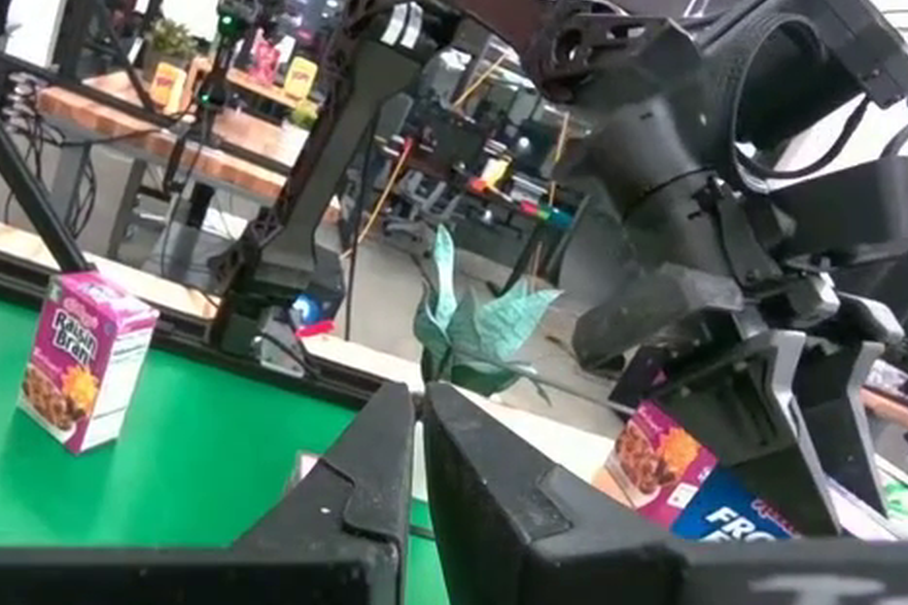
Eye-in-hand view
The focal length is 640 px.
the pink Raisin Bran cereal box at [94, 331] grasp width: 8 cm
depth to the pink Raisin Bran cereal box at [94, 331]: 46 cm
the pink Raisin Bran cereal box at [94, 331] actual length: 13 cm
